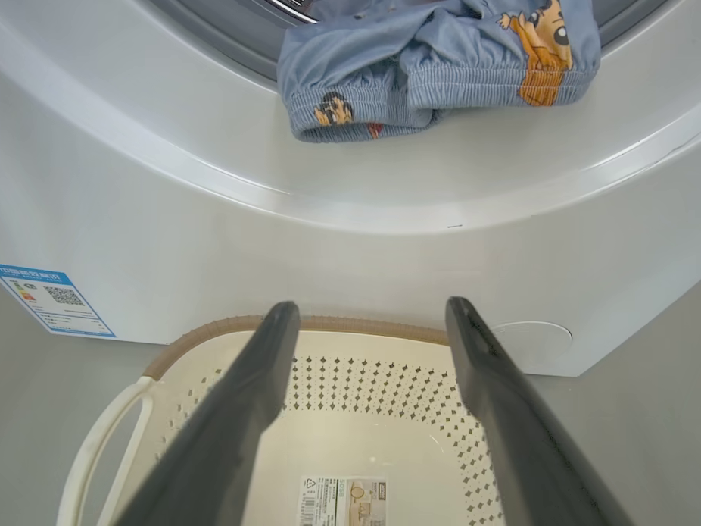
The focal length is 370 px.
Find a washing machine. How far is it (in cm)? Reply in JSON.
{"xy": [106, 161], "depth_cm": 20.4}
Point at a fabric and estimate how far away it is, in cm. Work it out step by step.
Position in the image: (429, 47)
Opposite edges: (279, 61), (599, 61)
Span in the image = 599 − 279 = 320 px
Actual span ≈ 13.9 cm
Depth = focal length × actual span / span in the image = 370 × 13.9 / 320 = 16.1 cm
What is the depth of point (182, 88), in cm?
19.1
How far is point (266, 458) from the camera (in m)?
0.330
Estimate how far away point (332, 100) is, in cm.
16.1
